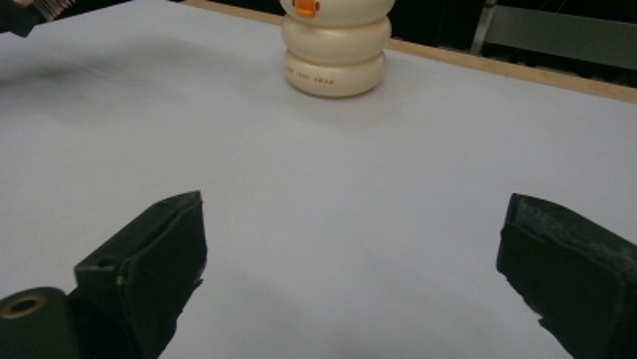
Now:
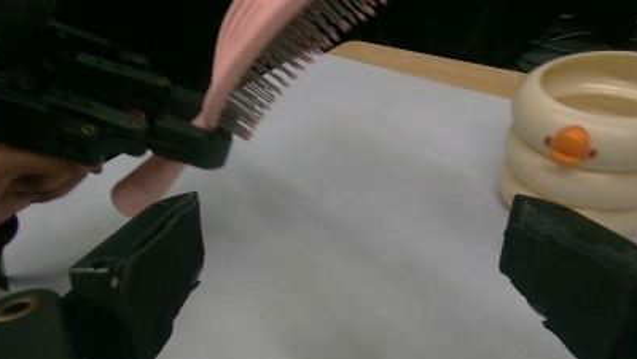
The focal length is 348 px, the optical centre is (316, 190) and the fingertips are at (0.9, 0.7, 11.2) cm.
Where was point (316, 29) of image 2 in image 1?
out of view
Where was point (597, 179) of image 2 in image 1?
[335, 34]
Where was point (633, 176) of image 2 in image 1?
[362, 29]
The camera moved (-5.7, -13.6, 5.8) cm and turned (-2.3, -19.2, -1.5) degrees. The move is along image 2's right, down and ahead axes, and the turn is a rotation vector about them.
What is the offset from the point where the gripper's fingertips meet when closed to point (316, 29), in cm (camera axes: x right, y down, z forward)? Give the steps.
Same point in image 1: out of view, so can't triangulate
Estimated depth: about 15.1 cm
Right of the camera = (x - centre x) * depth / focal length = (316 - 316) * 15.1 / 348 = 0.0 cm
Down from the camera = (y - centre y) * depth / focal length = (29 - 190) * 15.1 / 348 = -7.0 cm
From the fingertips = (right, down, depth) - fingertips = (0.0, -7.0, 15.1) - (0.9, 0.7, 11.2) = (-0.9, -7.7, 3.9) cm
If I closed now, would that point be between the fingertips? no
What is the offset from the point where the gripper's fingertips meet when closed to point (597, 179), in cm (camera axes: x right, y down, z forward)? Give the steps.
Same point in image 1: (335, 34)
Lens distortion: small
Corrected for the turn = (335, 34) rotated by (2.3, 19.2, 1.5) degrees = (466, 5)
Disparity in y = 5 - 179 = -174 px
Pixels from centre = 5 - 190 = -185 px
Depth = (focal length * move down - pixels from centre * move ahead) / disparity = (348 * (-13.6) - (-185) * 5.8) / (-174) = (-4732.8 - (-1073)) / (-174) = -3659.8 / (-174) = 21.0 cm
Right of the camera: about 17.2 cm
Down from the camera: about -0.7 cm
From the fingertips = (right, down, depth) - fingertips = (17.2, -0.7, 21.0) - (0.9, 0.7, 11.2) = (16.3, -1.4, 9.8) cm
If I closed now, would that point be between the fingertips? no
